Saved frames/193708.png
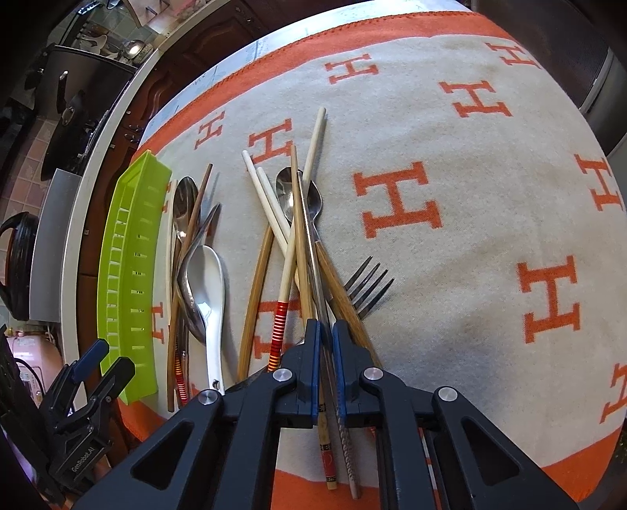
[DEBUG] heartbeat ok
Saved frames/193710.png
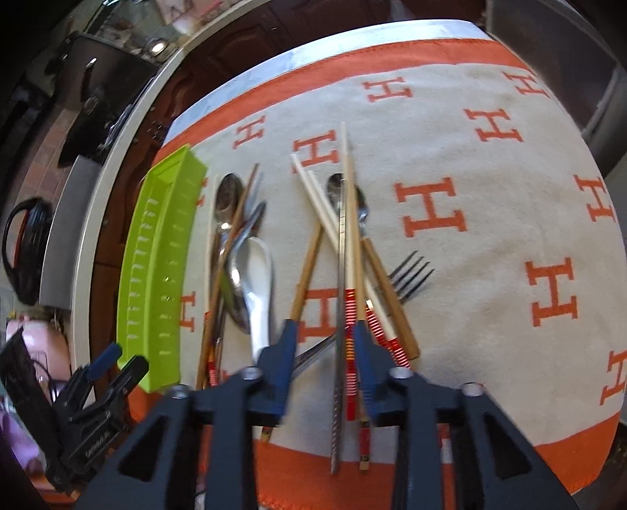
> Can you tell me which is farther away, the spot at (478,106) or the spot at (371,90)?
spot at (371,90)
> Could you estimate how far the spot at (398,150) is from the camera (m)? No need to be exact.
0.18
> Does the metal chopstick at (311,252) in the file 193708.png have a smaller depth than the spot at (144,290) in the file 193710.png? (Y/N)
Y
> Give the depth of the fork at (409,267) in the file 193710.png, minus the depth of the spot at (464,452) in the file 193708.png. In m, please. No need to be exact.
0.12
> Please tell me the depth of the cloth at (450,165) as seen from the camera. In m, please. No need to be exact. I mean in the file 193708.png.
0.12
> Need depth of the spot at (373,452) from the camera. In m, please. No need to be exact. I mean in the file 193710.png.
0.14
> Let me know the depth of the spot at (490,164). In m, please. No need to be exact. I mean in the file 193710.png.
0.14
